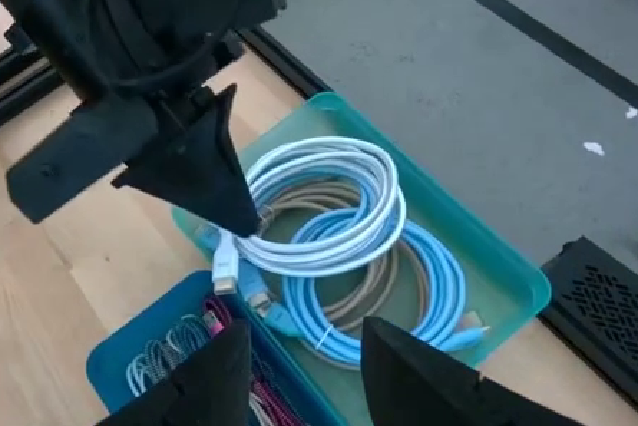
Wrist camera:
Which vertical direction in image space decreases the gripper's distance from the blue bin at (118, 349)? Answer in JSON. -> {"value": "down"}
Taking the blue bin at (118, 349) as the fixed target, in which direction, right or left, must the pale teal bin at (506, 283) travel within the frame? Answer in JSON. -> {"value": "left"}
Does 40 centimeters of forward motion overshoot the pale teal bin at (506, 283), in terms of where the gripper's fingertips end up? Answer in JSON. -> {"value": true}
